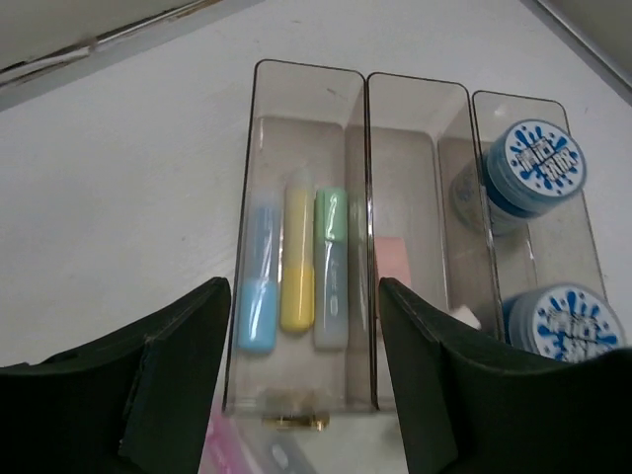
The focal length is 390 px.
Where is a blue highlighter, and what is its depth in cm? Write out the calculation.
Location: (258, 311)
Edge pixels: (243, 272), (278, 273)
Size in the image = sqrt((278 - 243)^2 + (273 - 272)^2) = 35 px
True size: about 2.3 cm
Distance from the camera = focal length * true size / size in the image = 390 * 2.3 / 35 = 25.6 cm
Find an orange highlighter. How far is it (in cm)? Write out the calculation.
Location: (297, 283)
Edge pixels: (282, 250), (312, 250)
Size in the image = 312 - 282 = 30 px
True size: about 2.0 cm
Distance from the camera = focal length * true size / size in the image = 390 * 2.0 / 30 = 26.0 cm
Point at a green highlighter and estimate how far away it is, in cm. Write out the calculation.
Location: (330, 206)
Edge pixels: (331, 188), (331, 349)
Size in the image = 349 - 188 = 161 px
True size: about 11.3 cm
Distance from the camera = focal length * true size / size in the image = 390 * 11.3 / 161 = 27.4 cm
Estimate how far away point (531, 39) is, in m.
0.411
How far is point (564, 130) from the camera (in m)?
0.275
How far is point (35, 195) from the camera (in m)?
0.275
